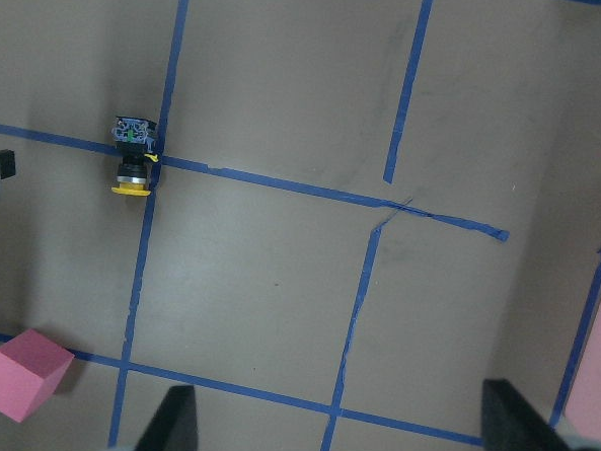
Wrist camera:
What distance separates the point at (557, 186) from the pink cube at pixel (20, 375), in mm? 586 millimetres.
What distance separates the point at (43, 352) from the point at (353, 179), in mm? 386 millimetres.
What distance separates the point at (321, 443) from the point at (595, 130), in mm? 443 millimetres.
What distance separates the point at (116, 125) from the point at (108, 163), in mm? 51 millimetres.
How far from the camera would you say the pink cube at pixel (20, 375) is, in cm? 48.3 centimetres.
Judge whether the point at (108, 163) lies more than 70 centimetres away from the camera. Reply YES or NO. NO.
